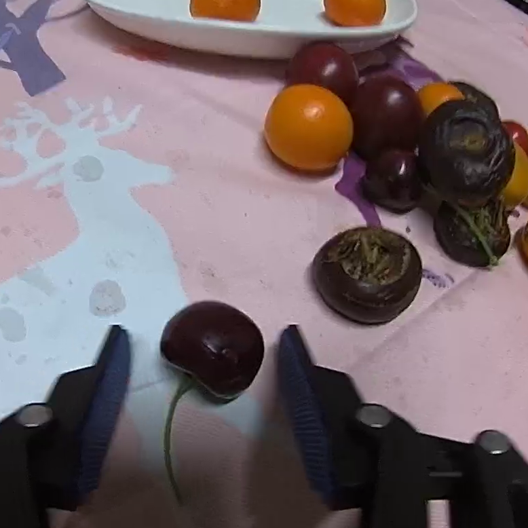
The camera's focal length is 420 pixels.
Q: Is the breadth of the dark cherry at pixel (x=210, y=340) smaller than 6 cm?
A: yes
